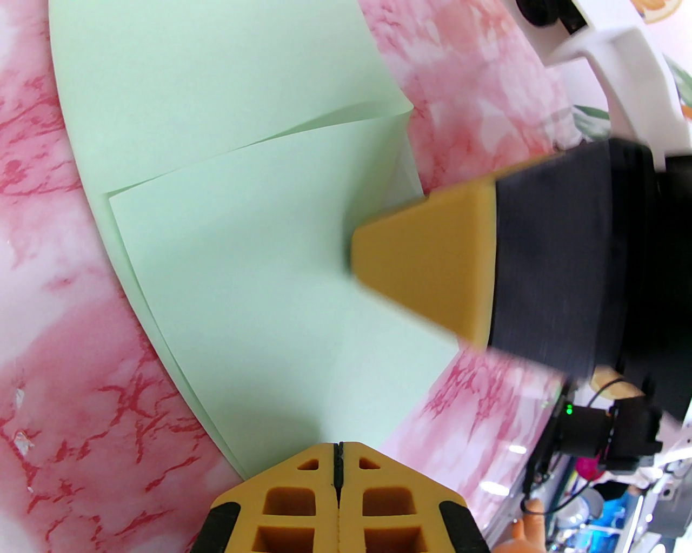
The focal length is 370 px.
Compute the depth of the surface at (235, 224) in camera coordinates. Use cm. 7.4
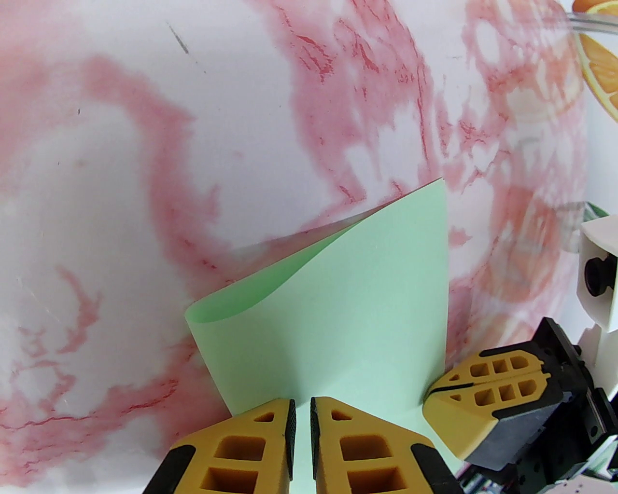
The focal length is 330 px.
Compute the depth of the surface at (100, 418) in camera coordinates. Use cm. 6.0
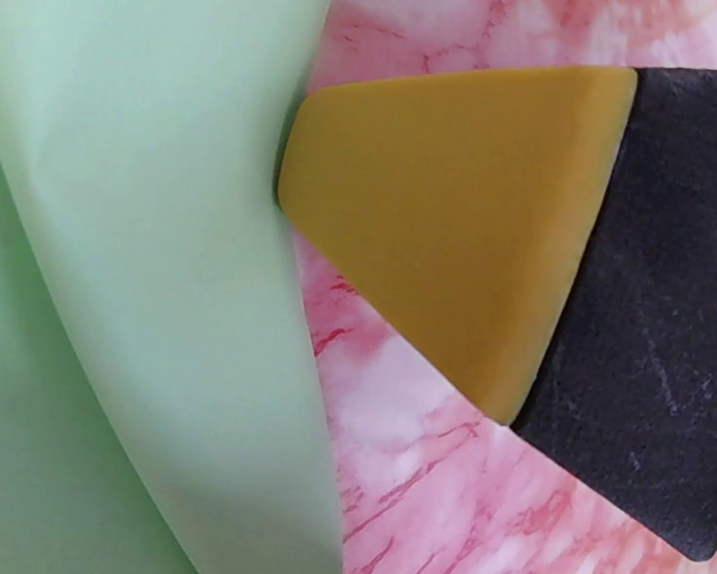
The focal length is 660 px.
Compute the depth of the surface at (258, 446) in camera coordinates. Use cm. 8.1
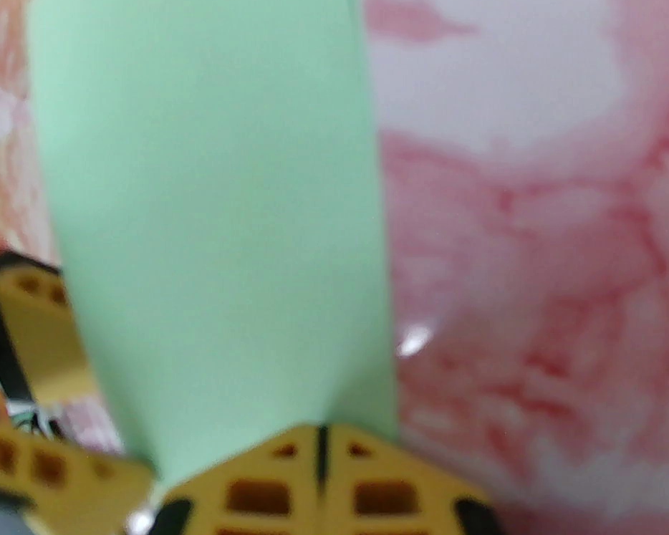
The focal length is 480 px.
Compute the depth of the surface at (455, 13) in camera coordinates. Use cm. 5.8
